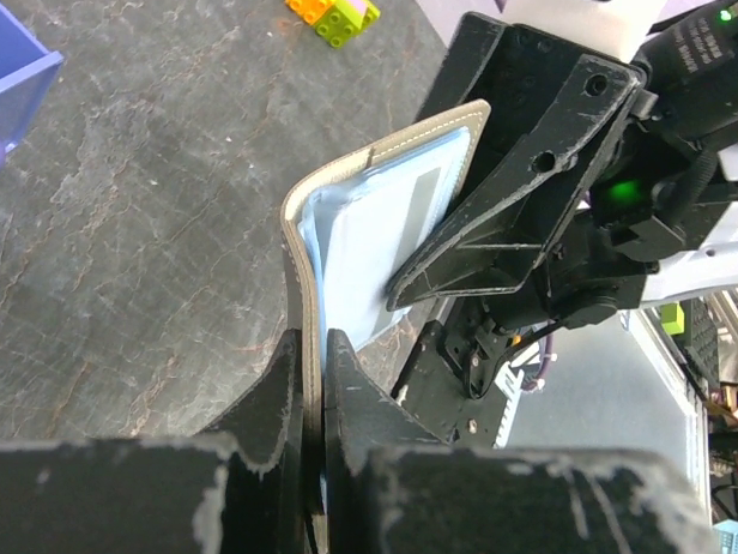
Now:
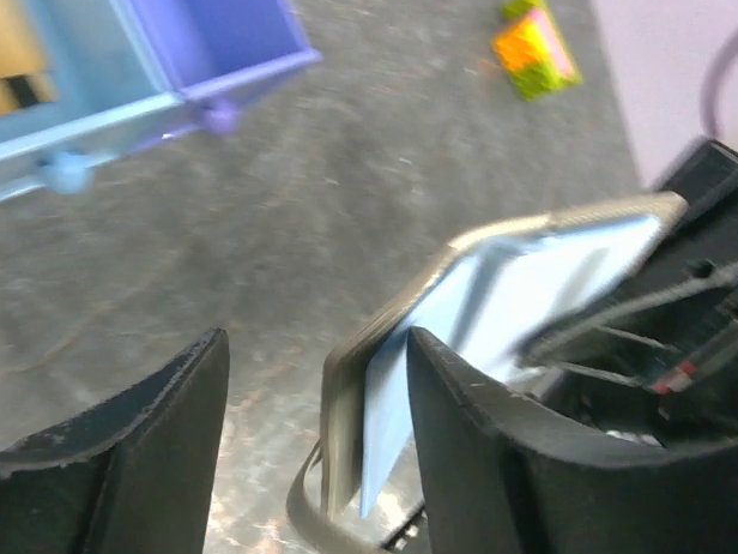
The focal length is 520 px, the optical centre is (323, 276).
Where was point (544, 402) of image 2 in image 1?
[443, 327]
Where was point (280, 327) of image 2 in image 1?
[146, 345]
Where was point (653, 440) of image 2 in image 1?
[550, 321]
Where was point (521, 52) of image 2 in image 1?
[315, 1]
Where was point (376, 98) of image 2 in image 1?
[177, 87]
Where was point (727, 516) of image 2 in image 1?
on the gripper
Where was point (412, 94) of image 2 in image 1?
[215, 72]
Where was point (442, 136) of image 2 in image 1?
[261, 104]
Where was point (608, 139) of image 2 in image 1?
[431, 62]
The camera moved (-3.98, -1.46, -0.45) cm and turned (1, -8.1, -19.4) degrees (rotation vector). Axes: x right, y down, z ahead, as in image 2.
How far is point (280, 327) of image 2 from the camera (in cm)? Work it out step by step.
Same point in image 1: (146, 345)
Lens distortion: small
Without the rotation = (146, 345) rotated by (-1, 8.1, 19.4) degrees = (210, 303)
Shift in x = 210 − 280 = -70 px
Pixels from centre = 210 − 323 = -113 px
Depth = (focal length × move right − pixels from centre × move ahead) / shift = (520 × (-3.98) − (-113) × (-0.45)) / (-70) = (-2069.6 − 50.85) / (-70) = -2120.45 / (-70) = 30.3 cm
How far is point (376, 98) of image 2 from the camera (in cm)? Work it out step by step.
Same point in image 1: (177, 87)
Lens distortion: small
Without the rotation = (177, 87) rotated by (-1, 8.1, 19.4) degrees = (320, 76)
Shift in x = 320 − 376 = -56 px
Pixels from centre = 320 − 323 = -3 px
Depth = (focal length × move right − pixels from centre × move ahead) / shift = (520 × (-3.98) − (-3) × (-0.45)) / (-56) = (-2069.6 − 1.35) / (-56) = -2070.95 / (-56) = 37.0 cm
